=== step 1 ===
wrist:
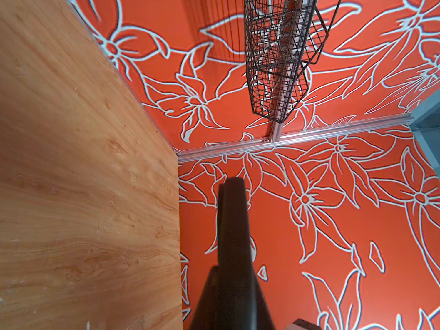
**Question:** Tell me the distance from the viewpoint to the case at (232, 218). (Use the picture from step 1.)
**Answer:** It's 0.077 meters away.

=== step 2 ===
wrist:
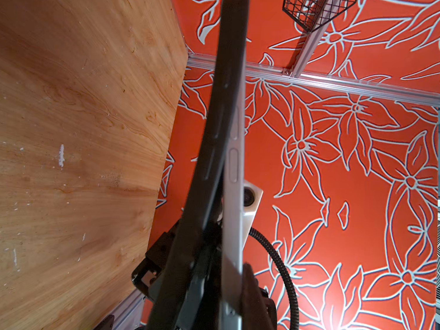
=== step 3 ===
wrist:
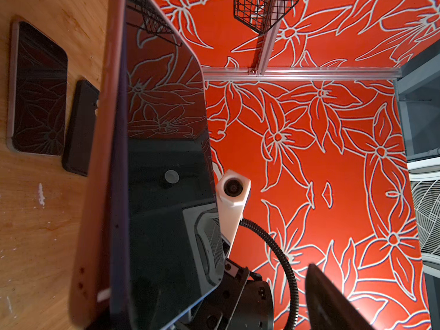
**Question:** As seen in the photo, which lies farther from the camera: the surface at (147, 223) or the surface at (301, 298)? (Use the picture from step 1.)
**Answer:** Farther: the surface at (301, 298)

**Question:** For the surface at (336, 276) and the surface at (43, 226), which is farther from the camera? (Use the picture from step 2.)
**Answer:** The surface at (336, 276) is farther.

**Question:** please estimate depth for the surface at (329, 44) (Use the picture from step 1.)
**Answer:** Close to 0.450 meters.

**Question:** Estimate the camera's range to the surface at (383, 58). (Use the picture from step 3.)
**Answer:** I'd say 0.683 meters.

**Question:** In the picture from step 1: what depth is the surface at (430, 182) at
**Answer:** About 0.675 meters.

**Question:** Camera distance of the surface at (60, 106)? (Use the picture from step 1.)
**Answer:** 0.261 meters.

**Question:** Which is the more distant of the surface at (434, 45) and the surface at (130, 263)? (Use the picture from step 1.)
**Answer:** The surface at (434, 45), by depth.

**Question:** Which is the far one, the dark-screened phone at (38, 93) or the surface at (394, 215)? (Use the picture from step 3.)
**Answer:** The surface at (394, 215), it's more distant.

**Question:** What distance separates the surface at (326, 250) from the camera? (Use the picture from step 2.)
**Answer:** Roughly 0.653 meters.

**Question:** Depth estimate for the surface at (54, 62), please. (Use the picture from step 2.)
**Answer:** It's 0.238 meters away.

